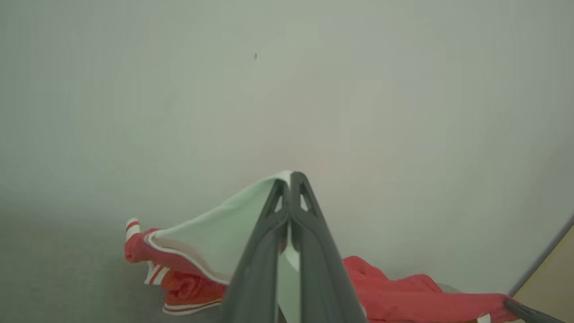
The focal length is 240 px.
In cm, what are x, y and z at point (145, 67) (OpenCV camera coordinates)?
(-18.5, -12.3, 31.6)

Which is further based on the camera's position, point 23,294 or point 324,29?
point 324,29

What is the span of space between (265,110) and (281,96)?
3.5cm

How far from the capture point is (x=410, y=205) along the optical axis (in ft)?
1.90

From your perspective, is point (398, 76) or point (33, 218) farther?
point (398, 76)

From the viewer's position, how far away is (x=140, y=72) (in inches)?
12.42

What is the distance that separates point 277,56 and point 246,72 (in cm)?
5.3

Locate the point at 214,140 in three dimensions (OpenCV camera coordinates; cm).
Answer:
(-11.2, -3.3, 37.7)

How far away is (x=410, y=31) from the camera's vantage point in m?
0.42

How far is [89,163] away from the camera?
32.8cm

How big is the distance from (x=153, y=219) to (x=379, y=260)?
546 mm

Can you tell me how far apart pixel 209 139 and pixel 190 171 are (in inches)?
2.40

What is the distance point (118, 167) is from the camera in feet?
1.12

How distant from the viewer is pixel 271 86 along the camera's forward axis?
1.244ft

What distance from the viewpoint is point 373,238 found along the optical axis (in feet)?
1.92

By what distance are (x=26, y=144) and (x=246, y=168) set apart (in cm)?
29.6

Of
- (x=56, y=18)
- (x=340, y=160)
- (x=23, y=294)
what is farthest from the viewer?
(x=340, y=160)

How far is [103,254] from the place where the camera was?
0.23 m

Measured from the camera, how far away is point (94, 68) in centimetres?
29.7

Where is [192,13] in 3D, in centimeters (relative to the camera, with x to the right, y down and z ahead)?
(-12.2, -19.2, 31.5)

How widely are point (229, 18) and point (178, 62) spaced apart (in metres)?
0.09

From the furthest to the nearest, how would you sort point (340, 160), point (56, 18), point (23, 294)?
point (340, 160)
point (56, 18)
point (23, 294)

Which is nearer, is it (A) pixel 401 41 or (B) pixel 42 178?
(B) pixel 42 178
